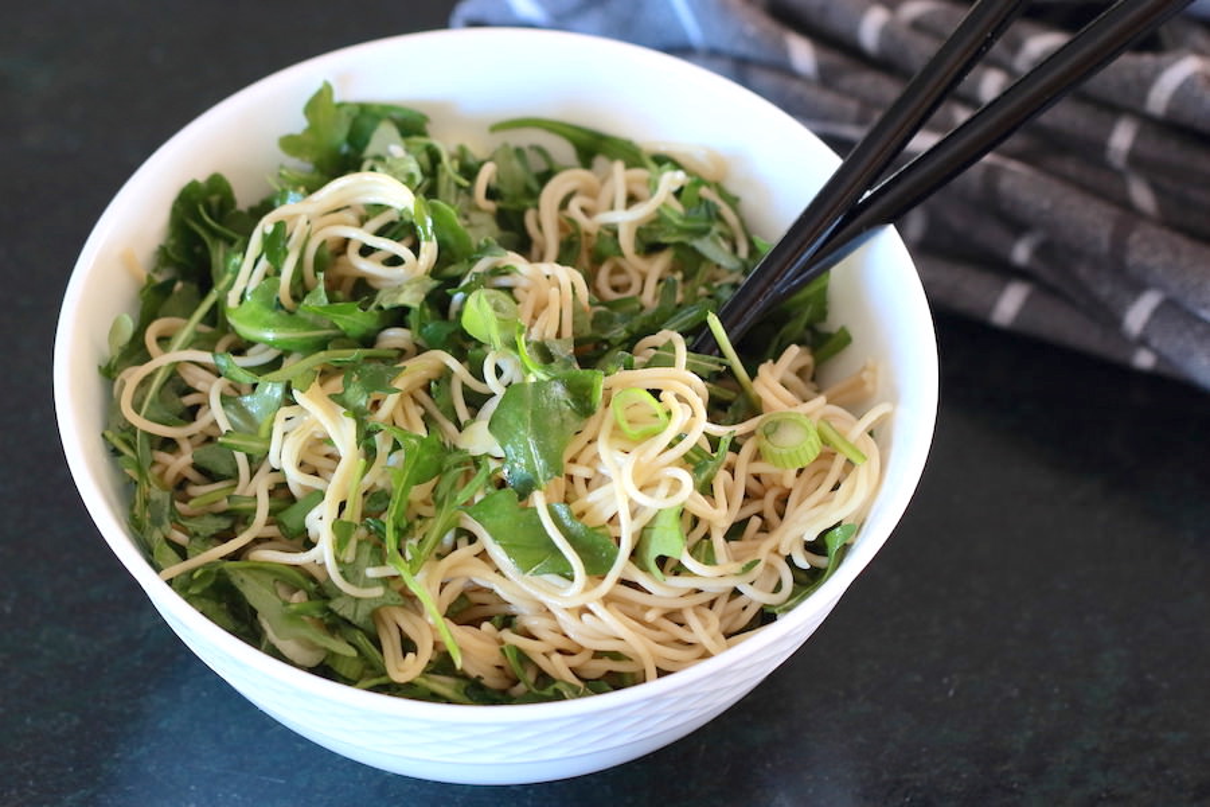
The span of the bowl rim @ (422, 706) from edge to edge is 17.3 cm.
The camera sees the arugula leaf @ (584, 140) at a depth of 48.0 cm.
